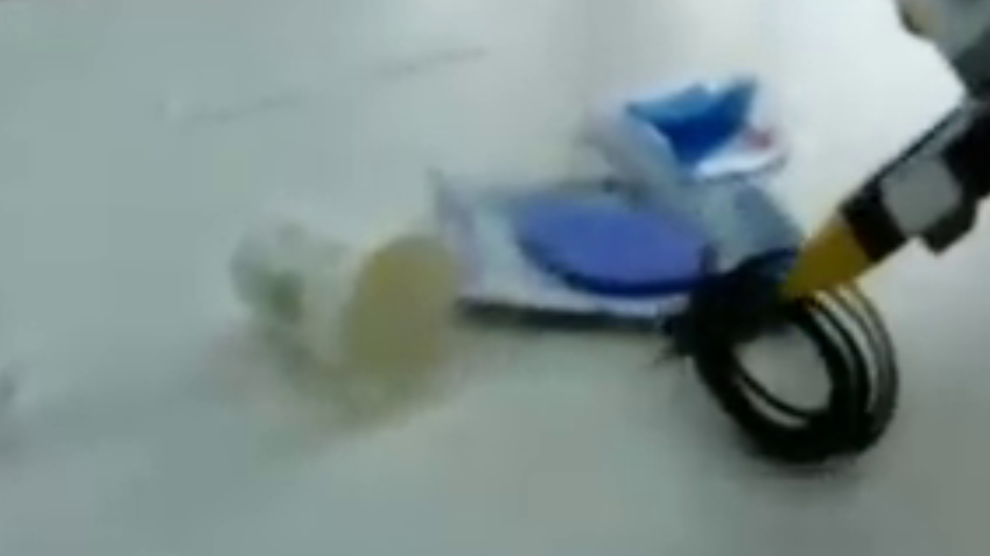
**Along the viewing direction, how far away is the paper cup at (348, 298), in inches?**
~11.4 inches

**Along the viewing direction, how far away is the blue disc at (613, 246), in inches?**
~15.3 inches

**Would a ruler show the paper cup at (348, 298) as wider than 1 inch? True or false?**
true

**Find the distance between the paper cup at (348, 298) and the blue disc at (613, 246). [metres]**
~0.162 metres

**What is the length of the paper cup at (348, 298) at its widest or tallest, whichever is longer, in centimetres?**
~9.7 centimetres

